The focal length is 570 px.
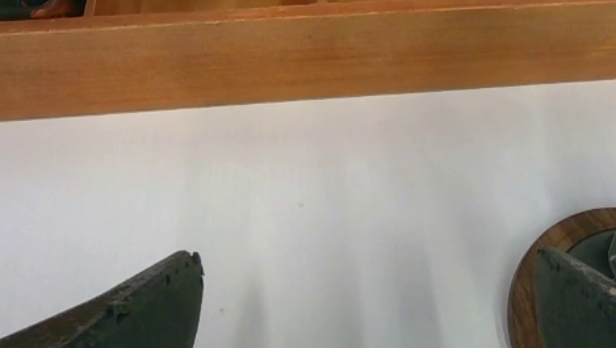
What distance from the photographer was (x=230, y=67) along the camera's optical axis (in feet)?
0.758

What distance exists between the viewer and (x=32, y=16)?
21.4 cm

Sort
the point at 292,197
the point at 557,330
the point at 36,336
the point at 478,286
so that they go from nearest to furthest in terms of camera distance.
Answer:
the point at 36,336 → the point at 557,330 → the point at 478,286 → the point at 292,197

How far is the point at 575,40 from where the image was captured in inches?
8.85

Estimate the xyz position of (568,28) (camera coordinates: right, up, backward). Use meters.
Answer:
(0.105, 0.059, -0.219)

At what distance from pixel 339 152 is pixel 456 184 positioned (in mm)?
50

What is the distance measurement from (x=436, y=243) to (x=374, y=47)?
0.081 meters

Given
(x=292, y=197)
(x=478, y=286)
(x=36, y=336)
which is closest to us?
(x=36, y=336)

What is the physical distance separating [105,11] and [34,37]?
0.028 metres

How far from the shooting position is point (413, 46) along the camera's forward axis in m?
0.225

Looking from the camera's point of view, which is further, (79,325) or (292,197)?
(292,197)

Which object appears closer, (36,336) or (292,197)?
(36,336)

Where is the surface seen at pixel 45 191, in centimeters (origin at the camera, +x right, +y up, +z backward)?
(-10.2, -0.7, -23.5)

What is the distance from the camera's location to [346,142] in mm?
238

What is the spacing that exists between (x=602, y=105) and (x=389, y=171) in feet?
0.336

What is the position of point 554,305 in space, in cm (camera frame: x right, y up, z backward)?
(5.7, -3.1, -12.5)

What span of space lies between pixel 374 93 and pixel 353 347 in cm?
11.0

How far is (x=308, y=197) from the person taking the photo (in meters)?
0.226

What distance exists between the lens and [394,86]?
244mm

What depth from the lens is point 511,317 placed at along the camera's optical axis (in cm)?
19.3

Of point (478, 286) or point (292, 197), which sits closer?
point (478, 286)

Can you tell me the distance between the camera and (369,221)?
0.219m

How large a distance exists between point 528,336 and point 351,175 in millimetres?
91
